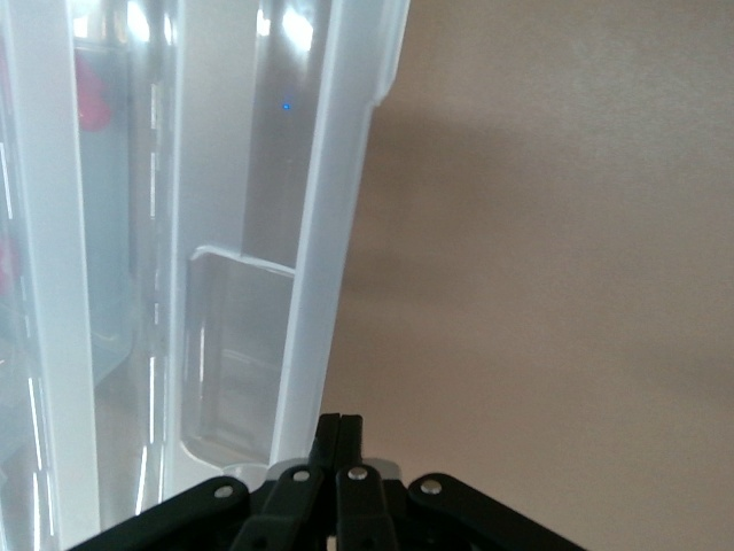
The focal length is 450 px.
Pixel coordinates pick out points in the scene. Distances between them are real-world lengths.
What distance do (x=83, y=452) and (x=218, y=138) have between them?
0.17 metres

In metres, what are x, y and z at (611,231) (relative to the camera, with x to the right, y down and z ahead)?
(0.148, -0.028, 0.270)

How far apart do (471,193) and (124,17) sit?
0.707 feet

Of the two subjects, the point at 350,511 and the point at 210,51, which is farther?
the point at 210,51

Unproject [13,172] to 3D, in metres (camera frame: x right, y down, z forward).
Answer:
(-0.133, -0.039, 0.164)

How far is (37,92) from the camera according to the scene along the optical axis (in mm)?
155

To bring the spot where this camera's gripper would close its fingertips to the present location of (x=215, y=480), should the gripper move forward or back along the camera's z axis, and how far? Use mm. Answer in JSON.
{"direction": "back", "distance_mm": 52}

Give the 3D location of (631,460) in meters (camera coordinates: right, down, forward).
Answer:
(0.187, 0.132, 0.315)

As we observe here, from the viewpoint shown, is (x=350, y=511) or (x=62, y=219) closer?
(x=350, y=511)

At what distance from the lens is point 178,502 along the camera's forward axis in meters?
0.10

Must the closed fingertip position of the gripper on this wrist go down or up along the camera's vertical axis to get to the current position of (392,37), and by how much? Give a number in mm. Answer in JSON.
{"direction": "up", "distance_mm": 128}

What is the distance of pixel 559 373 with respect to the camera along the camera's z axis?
30.9cm

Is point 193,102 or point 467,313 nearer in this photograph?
point 193,102

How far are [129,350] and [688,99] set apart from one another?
349 mm

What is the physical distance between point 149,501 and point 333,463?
0.21m

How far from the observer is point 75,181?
0.17 metres

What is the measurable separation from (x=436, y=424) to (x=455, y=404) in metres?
0.03

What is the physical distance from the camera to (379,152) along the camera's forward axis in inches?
11.53

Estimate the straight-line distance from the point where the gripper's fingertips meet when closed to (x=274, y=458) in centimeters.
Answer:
2.8

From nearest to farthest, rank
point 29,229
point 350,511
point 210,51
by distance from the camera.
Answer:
point 350,511, point 29,229, point 210,51

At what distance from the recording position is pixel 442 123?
0.28 metres

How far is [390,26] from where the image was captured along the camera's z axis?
12.3 cm

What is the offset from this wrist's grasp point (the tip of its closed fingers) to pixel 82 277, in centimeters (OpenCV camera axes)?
(-11.1, -6.0, 2.2)

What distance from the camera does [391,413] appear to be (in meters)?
0.36

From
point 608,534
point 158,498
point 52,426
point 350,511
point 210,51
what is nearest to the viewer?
point 350,511

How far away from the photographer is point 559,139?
0.859ft

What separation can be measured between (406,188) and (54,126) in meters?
0.19
